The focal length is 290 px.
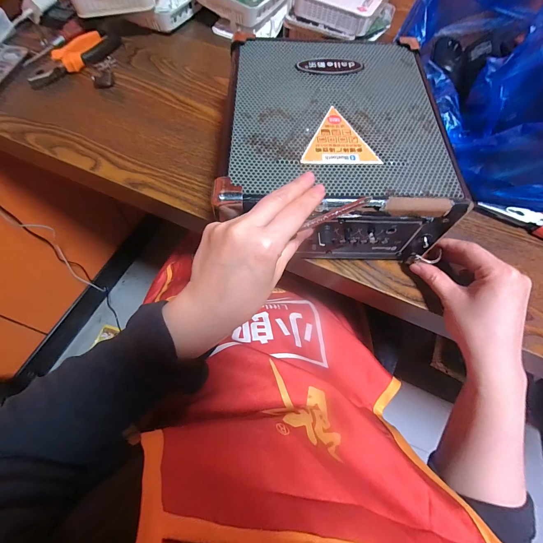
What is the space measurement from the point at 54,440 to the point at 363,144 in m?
0.332

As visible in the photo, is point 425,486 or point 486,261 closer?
point 425,486

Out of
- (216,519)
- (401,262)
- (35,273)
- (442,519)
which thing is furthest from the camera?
(35,273)

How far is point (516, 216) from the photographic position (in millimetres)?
337

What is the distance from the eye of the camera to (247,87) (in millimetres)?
290

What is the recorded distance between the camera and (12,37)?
1.476 ft

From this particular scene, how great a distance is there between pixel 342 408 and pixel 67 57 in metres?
0.572

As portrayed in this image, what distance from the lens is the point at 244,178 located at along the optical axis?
23.9cm

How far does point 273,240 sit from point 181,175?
0.223 metres

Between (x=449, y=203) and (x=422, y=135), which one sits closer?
(x=449, y=203)

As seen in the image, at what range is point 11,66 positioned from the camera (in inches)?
16.32

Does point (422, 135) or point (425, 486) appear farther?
point (422, 135)

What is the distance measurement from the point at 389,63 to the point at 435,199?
0.183 metres

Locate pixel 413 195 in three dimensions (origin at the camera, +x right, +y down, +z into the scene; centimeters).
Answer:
(11.5, -6.2, 23.6)

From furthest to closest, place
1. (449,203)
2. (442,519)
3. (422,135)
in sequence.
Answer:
(422,135) → (449,203) → (442,519)

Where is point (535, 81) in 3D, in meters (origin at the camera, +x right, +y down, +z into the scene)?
(0.285, -0.206, 0.315)

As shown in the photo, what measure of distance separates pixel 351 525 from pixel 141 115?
48.2 centimetres

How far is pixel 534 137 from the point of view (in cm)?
28.8

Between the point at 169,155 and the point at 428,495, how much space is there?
41.9 centimetres

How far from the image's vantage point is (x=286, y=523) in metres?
0.133

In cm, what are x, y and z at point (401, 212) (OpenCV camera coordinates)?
(10.7, -4.8, 23.9)

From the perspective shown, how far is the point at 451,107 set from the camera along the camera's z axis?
360 mm

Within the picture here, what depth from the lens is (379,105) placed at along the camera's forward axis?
11.28 inches
